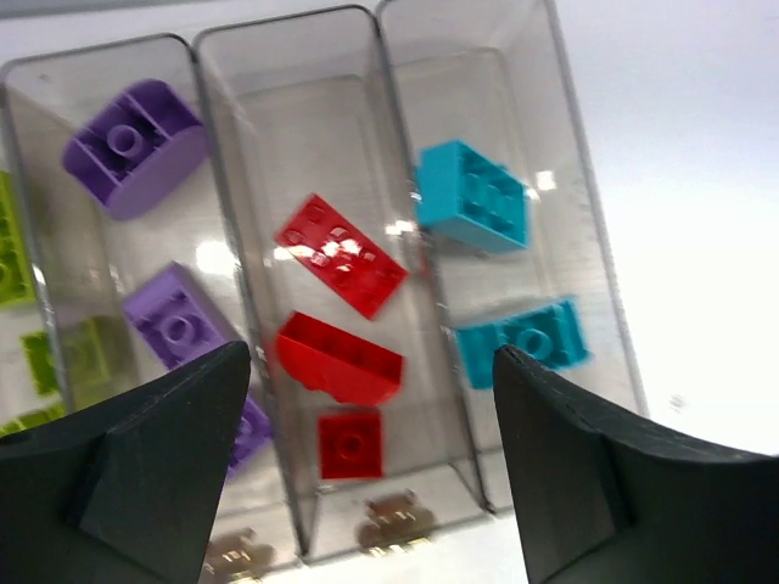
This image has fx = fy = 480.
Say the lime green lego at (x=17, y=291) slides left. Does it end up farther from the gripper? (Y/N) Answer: Y
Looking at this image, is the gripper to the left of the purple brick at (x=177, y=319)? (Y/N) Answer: N
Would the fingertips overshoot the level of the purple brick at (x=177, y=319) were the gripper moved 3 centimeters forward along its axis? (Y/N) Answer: N
